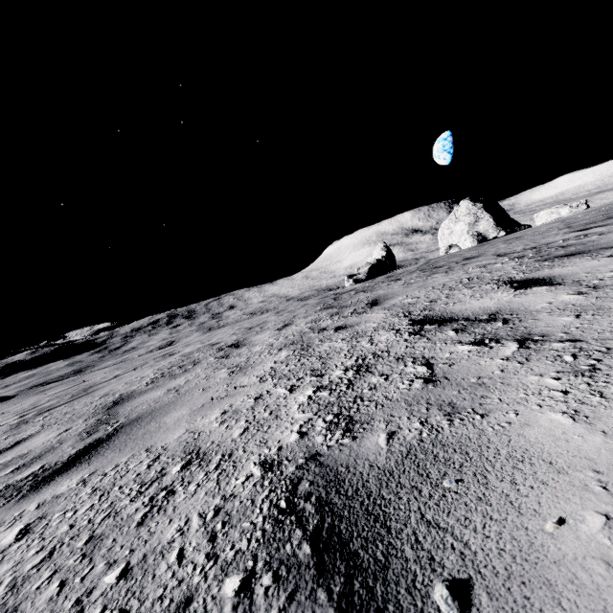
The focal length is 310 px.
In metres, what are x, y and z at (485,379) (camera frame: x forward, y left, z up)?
(1.47, -0.85, -0.35)

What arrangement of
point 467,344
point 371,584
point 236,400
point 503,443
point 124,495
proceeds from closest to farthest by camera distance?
1. point 371,584
2. point 503,443
3. point 124,495
4. point 467,344
5. point 236,400

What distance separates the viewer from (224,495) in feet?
4.20

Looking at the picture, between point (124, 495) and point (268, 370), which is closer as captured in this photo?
point (124, 495)

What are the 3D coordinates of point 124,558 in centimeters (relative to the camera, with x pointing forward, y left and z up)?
(112, 66, -92)

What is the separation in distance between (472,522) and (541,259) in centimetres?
415

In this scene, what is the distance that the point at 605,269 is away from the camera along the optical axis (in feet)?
8.19

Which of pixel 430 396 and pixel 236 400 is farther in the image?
pixel 236 400

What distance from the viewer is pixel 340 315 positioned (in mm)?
4969

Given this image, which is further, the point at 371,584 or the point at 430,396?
the point at 430,396

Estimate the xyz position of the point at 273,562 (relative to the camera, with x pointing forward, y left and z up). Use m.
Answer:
(0.88, 0.10, -0.74)

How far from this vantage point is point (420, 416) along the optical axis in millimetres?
1352

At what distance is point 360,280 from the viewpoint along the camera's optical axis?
19.8 m

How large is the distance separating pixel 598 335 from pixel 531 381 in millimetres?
532

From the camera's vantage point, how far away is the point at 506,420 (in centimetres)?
113

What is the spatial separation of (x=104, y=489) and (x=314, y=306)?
7.20m

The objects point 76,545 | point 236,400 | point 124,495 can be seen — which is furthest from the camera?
point 236,400

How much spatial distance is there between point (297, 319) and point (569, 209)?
82.0ft

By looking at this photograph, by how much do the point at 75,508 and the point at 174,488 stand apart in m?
0.65

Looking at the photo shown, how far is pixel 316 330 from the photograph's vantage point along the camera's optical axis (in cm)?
435

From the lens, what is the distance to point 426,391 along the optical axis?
5.09ft

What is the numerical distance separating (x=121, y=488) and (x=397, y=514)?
1.55 metres

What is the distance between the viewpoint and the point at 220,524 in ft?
3.66
